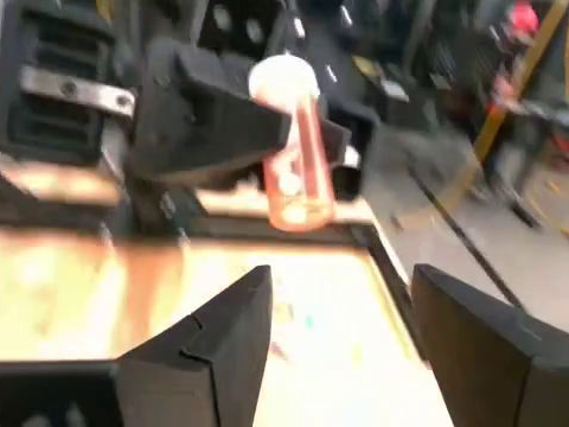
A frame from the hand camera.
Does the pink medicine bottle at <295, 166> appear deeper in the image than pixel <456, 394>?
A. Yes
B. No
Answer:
A. Yes
